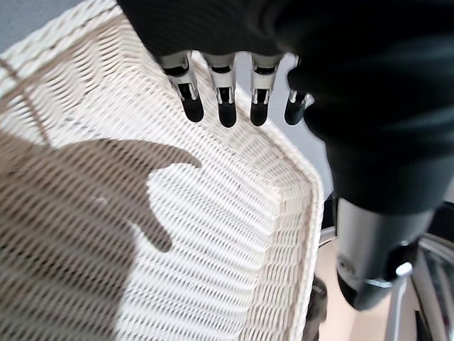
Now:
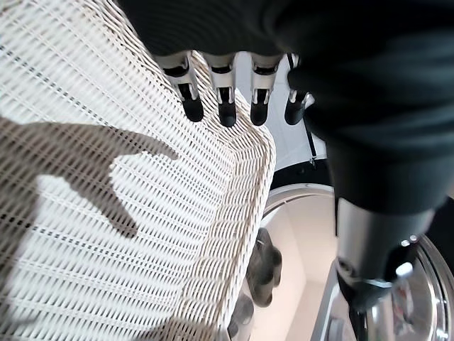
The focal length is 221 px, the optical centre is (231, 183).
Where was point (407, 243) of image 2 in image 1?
on the gripper
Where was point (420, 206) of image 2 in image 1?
on the gripper
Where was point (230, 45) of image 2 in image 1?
on the gripper
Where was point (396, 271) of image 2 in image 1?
on the gripper
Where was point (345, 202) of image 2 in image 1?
on the gripper
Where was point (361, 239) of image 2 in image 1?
on the gripper
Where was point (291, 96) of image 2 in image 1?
on the gripper
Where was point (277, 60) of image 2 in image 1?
on the gripper
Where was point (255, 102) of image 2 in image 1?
on the gripper
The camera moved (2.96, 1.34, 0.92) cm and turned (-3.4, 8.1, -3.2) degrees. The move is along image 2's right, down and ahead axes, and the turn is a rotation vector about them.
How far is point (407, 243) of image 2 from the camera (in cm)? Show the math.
In image 1: it moves with the camera, so can't triangulate
Depth ≈ 6.7 cm
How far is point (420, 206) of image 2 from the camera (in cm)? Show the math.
In image 1: it moves with the camera, so can't triangulate
Depth ≈ 5.9 cm
